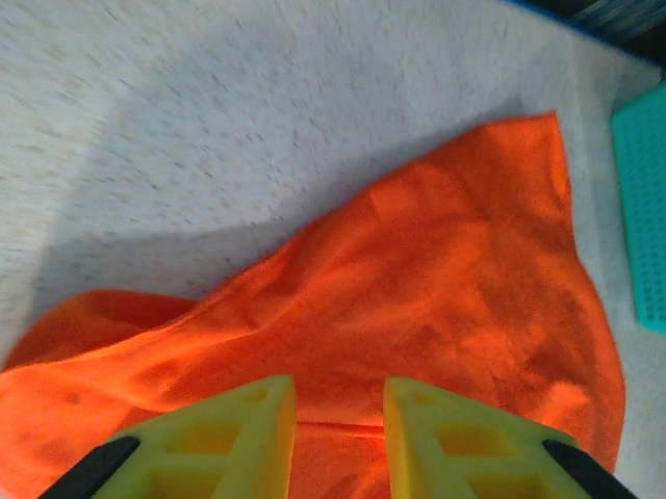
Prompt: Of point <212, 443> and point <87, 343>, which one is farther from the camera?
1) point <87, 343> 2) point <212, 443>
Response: 1

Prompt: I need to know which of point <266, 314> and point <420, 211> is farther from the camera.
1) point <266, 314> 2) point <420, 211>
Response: 2

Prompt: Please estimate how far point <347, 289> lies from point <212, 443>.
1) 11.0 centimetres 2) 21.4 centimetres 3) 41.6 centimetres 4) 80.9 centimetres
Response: 2

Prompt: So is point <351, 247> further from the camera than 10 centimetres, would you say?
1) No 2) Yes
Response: 2

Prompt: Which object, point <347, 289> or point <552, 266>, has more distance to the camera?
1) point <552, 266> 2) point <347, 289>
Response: 1

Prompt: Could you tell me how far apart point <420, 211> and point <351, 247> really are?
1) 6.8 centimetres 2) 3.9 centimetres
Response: 1

